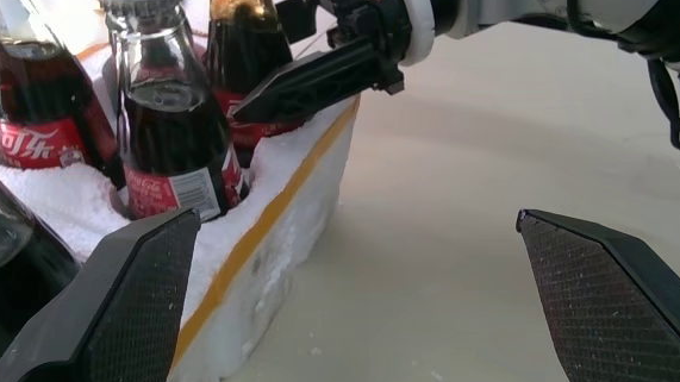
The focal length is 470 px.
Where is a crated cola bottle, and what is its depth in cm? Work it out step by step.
Position in the image: (249, 45)
Edges: (208, 51), (284, 33)
Apparent size = √((284 − 208)² + (51 − 33)²) = 78 px
Physical size ≈ 4.2 cm
Depth = focal length × physical size ÷ apparent size = 470 × 4.2 ÷ 78 = 25.3 cm
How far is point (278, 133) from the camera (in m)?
0.245
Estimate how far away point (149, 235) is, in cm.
7.9
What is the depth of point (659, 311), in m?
0.062
